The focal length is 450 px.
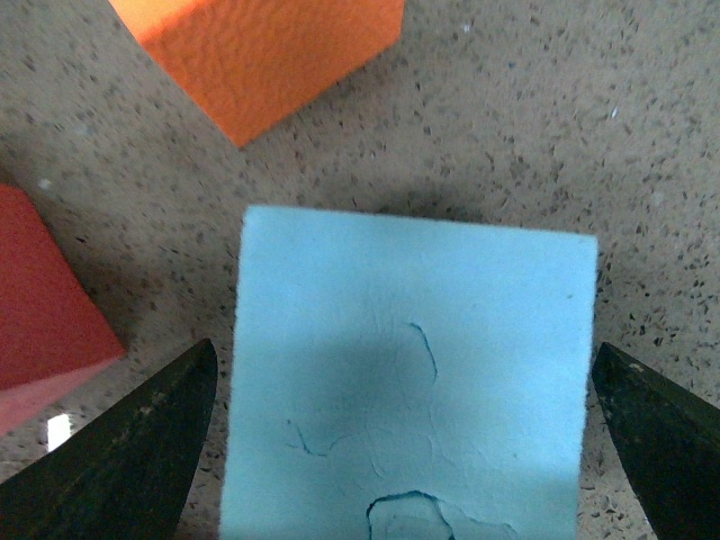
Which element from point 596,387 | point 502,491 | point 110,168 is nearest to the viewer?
point 502,491

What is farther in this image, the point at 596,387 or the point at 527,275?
the point at 596,387

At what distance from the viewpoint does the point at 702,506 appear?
0.073 metres

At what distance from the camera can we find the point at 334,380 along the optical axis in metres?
0.071

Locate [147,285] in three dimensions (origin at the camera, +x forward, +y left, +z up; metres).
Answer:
(0.131, 0.062, -0.003)

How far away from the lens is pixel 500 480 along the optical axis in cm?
7.1

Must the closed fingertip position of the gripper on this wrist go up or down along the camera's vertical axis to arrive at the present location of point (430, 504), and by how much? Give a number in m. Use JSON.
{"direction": "down", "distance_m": 0.017}

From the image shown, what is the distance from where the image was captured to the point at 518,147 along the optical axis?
13.5cm

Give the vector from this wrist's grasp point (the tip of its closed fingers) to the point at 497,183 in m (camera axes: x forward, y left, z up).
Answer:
(0.033, -0.031, 0.046)

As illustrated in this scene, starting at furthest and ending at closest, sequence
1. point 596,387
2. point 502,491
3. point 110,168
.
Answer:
point 110,168 > point 596,387 > point 502,491

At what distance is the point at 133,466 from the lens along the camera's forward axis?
0.227 feet

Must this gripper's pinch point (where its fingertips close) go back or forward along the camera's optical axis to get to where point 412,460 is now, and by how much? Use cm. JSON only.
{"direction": "back", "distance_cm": 3.1}

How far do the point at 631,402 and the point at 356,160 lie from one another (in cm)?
9.3

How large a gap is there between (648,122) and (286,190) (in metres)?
0.113

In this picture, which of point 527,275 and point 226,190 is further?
point 226,190

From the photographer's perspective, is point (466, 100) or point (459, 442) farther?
point (466, 100)

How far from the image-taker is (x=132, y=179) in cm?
13.3

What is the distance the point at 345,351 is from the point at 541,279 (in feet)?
0.111

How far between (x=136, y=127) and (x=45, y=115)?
28mm

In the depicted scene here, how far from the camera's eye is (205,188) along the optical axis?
0.134 metres

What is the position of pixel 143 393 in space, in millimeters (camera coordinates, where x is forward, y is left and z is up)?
(79, 38, -21)

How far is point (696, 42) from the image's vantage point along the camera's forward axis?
0.138 m

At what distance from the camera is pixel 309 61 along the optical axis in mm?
112

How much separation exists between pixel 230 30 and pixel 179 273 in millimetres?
72

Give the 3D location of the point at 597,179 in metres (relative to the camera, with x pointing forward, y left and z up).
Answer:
(0.135, -0.072, 0.029)

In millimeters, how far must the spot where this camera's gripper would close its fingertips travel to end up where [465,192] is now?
58

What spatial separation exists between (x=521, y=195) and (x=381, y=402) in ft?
0.295
